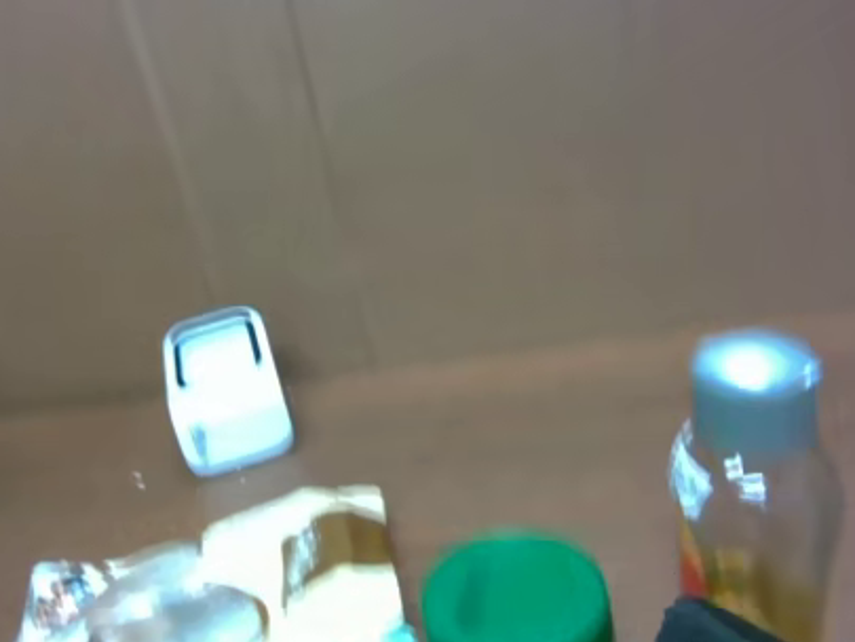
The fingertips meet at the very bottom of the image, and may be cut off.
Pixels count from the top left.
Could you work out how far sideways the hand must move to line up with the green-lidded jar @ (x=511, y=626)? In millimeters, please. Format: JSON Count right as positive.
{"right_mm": 60}
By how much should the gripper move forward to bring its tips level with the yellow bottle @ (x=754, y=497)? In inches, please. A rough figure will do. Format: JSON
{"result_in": 4}
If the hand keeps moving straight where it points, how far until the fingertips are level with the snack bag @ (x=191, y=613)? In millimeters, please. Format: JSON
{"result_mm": 202}
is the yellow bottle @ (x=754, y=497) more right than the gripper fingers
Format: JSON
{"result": true}
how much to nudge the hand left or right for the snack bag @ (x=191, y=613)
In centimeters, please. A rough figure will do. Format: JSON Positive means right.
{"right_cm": -7}
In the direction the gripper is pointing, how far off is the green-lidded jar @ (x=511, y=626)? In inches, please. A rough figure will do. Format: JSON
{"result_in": 4}
